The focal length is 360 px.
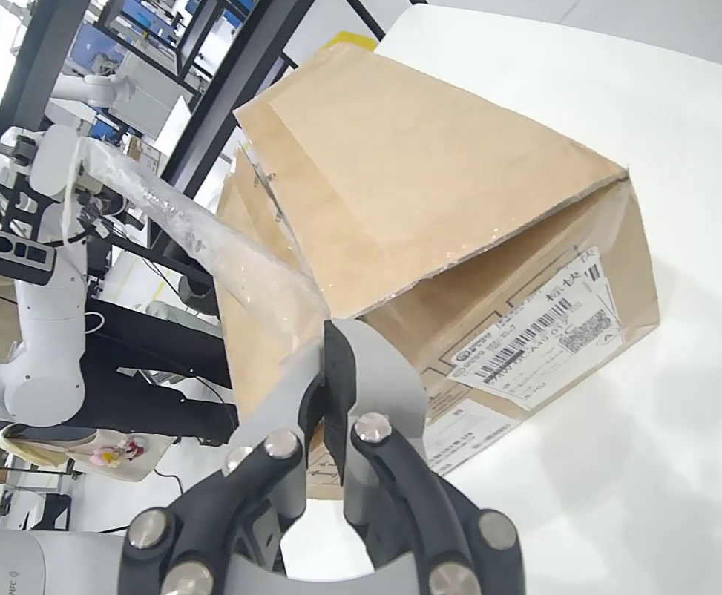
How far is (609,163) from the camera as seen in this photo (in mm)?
135

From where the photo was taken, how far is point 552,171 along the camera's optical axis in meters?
0.145

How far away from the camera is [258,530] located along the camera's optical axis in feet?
0.231

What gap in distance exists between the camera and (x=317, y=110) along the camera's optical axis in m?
0.277

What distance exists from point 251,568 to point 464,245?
128 millimetres

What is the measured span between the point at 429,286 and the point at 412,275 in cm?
2.5

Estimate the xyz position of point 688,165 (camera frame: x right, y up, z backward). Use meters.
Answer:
(0.230, 0.093, -0.255)

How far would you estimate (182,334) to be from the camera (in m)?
1.037

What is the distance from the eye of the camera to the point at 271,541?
0.250ft

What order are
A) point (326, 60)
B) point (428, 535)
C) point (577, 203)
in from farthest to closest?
point (326, 60) → point (577, 203) → point (428, 535)

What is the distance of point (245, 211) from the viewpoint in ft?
1.055

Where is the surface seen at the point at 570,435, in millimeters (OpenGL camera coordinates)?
(144, -97, -245)

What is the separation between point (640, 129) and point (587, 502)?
281 mm

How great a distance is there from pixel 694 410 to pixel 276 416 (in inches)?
9.89

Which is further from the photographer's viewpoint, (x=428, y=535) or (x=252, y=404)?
(x=252, y=404)

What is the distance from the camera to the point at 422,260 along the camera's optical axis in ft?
0.504

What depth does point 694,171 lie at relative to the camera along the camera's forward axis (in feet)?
0.823

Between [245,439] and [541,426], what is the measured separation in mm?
245

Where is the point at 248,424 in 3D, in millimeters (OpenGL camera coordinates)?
(-29, -33, -88)

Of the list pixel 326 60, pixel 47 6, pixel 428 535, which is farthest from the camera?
pixel 47 6

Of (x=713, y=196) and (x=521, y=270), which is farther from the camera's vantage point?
(x=713, y=196)

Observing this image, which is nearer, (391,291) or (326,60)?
(391,291)

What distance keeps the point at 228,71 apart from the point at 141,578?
1.097 m
